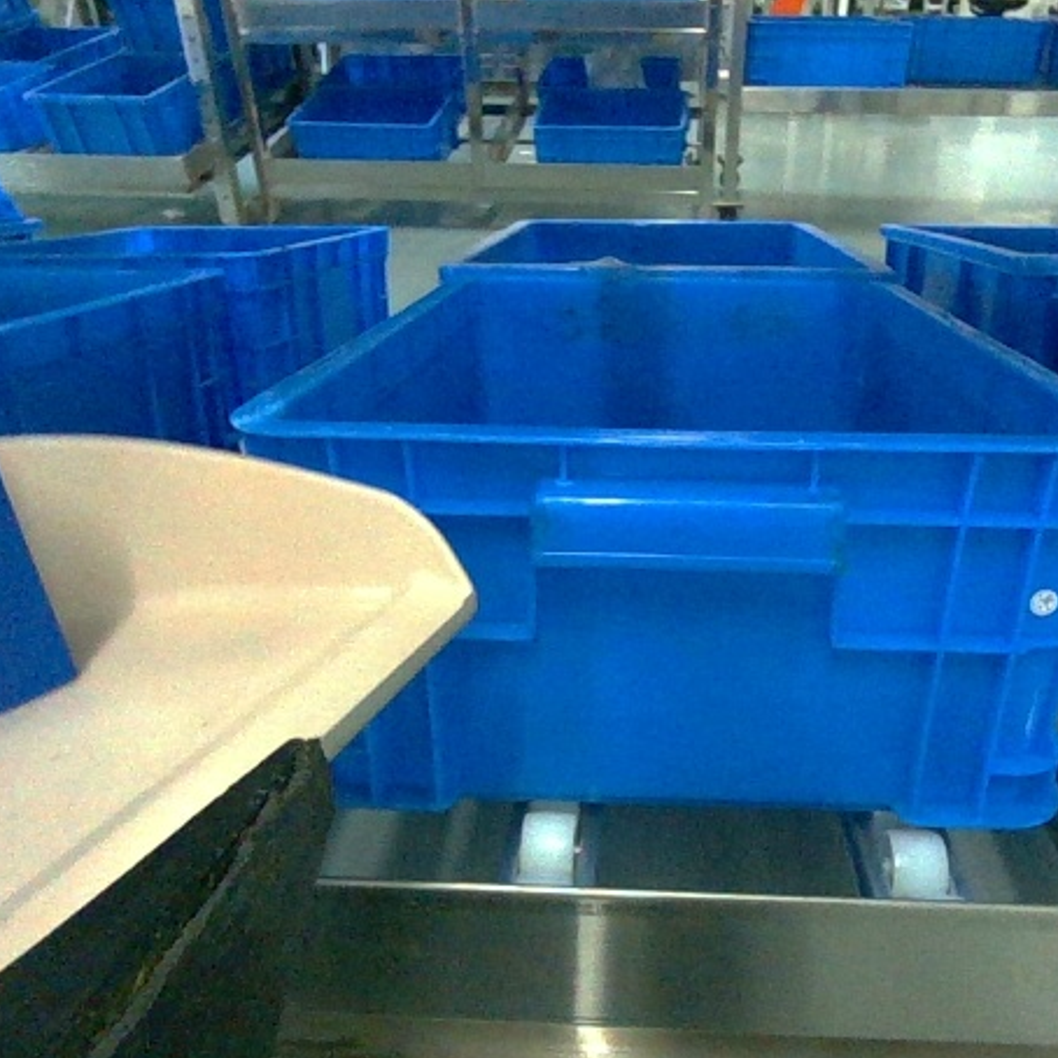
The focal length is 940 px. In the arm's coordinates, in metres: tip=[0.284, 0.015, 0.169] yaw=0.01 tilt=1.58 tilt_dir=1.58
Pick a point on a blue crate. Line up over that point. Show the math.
Blue crate: at (704, 546)
Where the gripper would land: below the picture
Error right in the picture ~ 0.017 m
Error up in the picture ~ 0.199 m
Picture right, in the arm's axes = (cos(yaw), sin(yaw)) = (cos(0.01), sin(0.01)) = (1.000, 0.010)
Picture up, in the arm's axes = (-sin(yaw), cos(yaw)) = (-0.010, 1.000)
Move = error right * picture right + error up * picture up = 0.017 * (1.000, 0.010) + 0.199 * (-0.010, 1.000) = (0.015, 0.199) m
Goal = tip + move = (0.284, 0.015) + (0.015, 0.199) = (0.299, 0.214) m
Length of the move = sqrt(0.015**2 + 0.199**2) = 0.200 m
Lined up before moving (within 0.02 m)? 0.200 >= 0.02, so no
